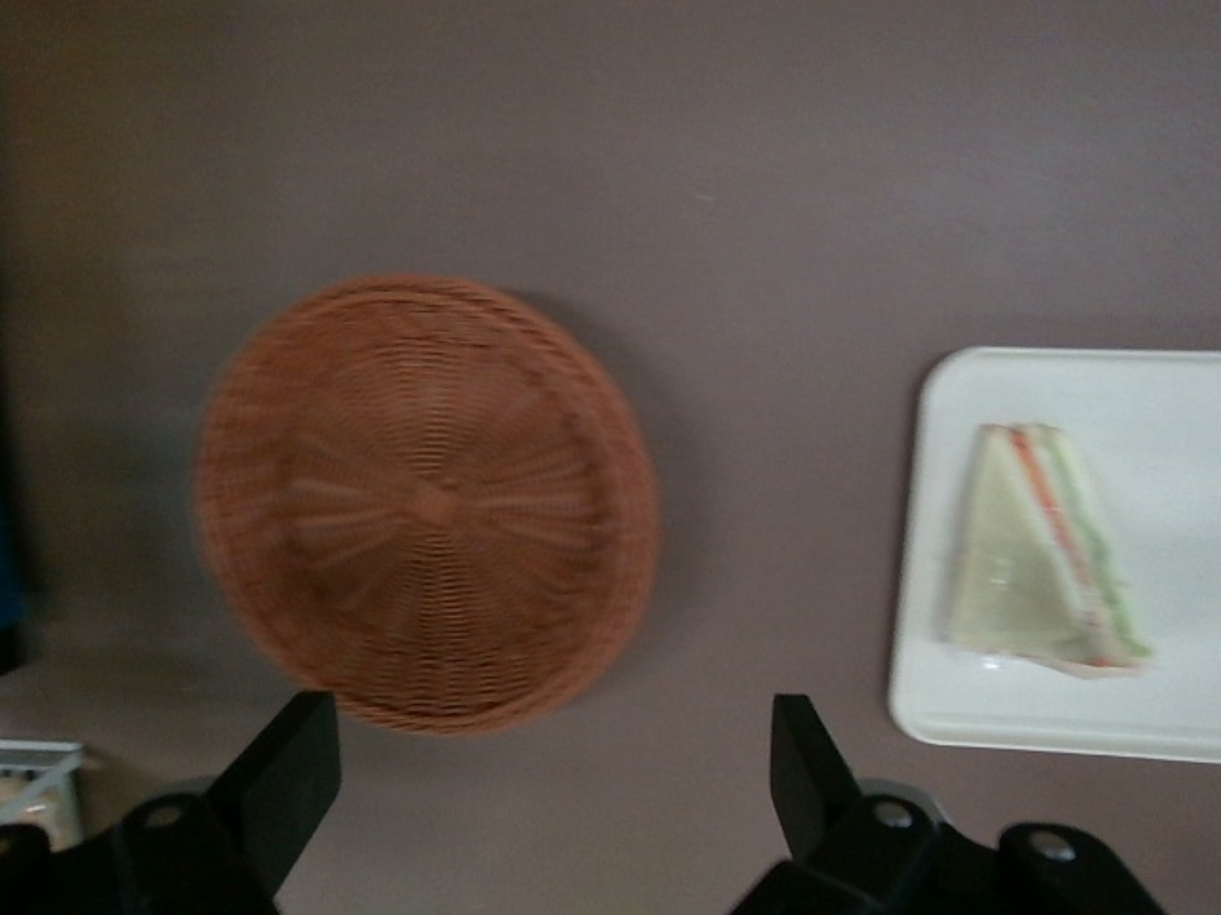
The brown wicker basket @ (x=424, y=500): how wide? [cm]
29.2 cm
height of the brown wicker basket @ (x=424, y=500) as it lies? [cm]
5.6 cm
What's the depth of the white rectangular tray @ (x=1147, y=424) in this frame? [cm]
44.3 cm
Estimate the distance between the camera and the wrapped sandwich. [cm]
46.8 cm
